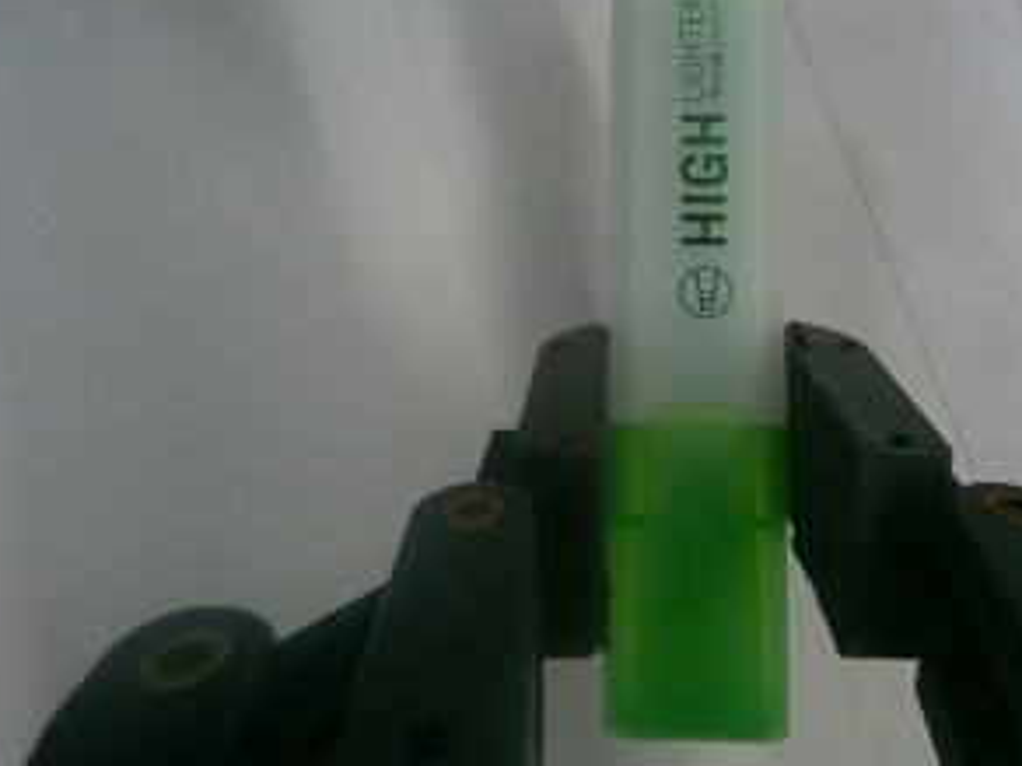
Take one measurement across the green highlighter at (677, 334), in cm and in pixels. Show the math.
True size ≈ 2.0 cm
Endpoints: (617, 334), (778, 334)
Apparent size = 778 - 617 = 161 px
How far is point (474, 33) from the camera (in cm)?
17.8
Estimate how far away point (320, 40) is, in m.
0.174
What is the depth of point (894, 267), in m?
0.175
